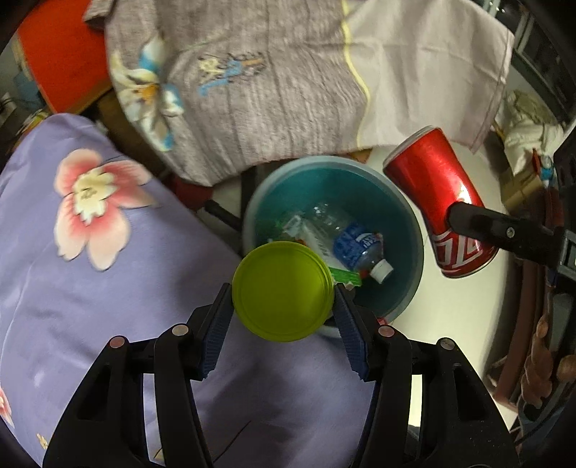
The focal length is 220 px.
- closer one? the spot at (221, 383) / the teal bin at (403, 205)
- the spot at (221, 383)
- Distance to the spot at (396, 116) exceeds distance to the green lid at (282, 291) by how much? Report lengths in mm.
- 268 mm
- Can you measure the teal bin at (403, 205) to the spot at (419, 252)? Report lengths in mm.
- 70 mm
- Let me know the depth of the can at (437, 201). Report lengths in mm.
- 103 mm
- Check whether the spot at (120, 202) lies at a greater depth than the spot at (428, 308).
- no
- How far away does the spot at (320, 156) sit from the point where this was shot? Report lengths in mm.
- 288 mm
- closest to cam between the spot at (419, 252) and the spot at (232, 363)?
- the spot at (232, 363)
- So how far is the green lid at (282, 291) from the spot at (221, 383)? Report lengths in mm.
- 82 mm
